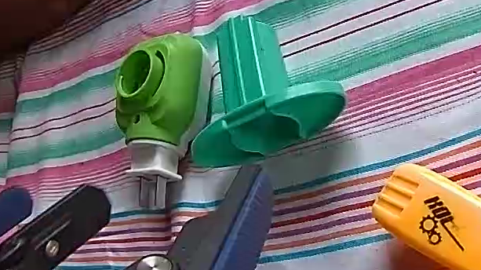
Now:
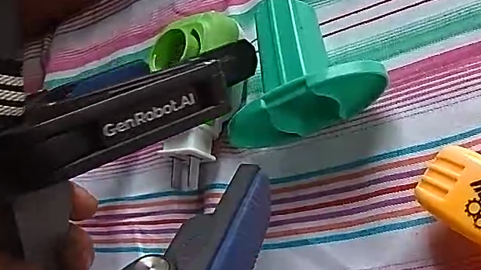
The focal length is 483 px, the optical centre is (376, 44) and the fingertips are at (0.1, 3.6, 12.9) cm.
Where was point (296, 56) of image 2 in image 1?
[256, 77]
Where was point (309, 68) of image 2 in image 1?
[268, 89]
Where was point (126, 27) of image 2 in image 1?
[95, 47]
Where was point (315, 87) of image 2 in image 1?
[274, 108]
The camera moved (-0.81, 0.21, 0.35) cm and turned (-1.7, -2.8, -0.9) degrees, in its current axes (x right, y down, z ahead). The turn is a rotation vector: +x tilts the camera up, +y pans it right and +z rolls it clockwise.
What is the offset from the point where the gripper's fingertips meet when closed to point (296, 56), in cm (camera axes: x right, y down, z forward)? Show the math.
Same point in image 1: (256, 77)
Lens distortion: too large to triangulate
Depth by eye ~ 20.0 cm
Right of the camera = (x - centre x) * depth / focal length = (296 - 376) * 20.0 / 483 = -3.3 cm
Down from the camera = (y - centre y) * depth / focal length = (56 - 44) * 20.0 / 483 = 0.5 cm
From the fingertips = (right, down, depth) - fingertips = (-3.3, 0.5, 20.0) - (0.1, 3.6, 12.9) = (-3.4, -3.1, 7.1) cm
If I closed now, would that point be between the fingertips? no
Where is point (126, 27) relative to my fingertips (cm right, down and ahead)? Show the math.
Same point in image 1: (95, 47)
Lens distortion: too large to triangulate
Depth by eye ~ 31.5 cm
Right of the camera ~ -18.0 cm
Down from the camera ~ -1.3 cm
From the fingertips = (right, down, depth) - fingertips = (-18.0, -1.3, 31.5) - (0.1, 3.6, 12.9) = (-18.1, -4.9, 18.6) cm
If I closed now, would that point be between the fingertips? no
